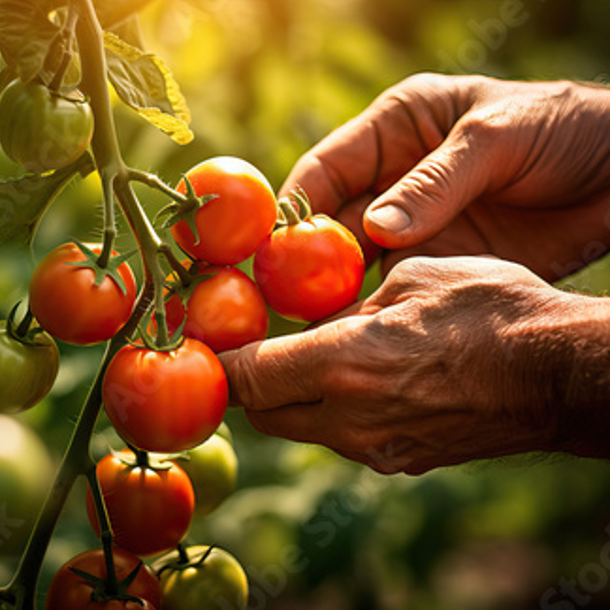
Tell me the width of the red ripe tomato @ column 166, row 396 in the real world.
Width-wise, the red ripe tomato @ column 166, row 396 comes in at 2.0 inches.
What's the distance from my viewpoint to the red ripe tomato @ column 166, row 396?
Measured from the camera, the red ripe tomato @ column 166, row 396 is 21.0 inches away.
